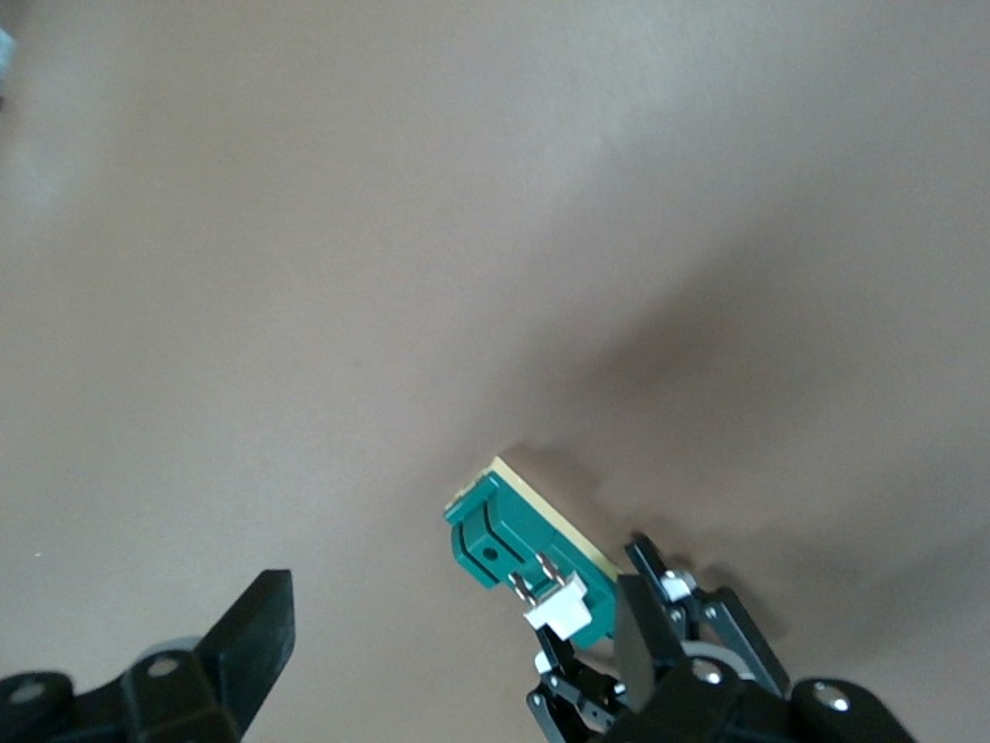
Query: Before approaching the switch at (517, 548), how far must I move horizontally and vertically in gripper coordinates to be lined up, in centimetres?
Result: Move 2 centimetres to the right and 5 centimetres down.
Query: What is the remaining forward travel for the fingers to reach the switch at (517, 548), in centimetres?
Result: About 16 centimetres.
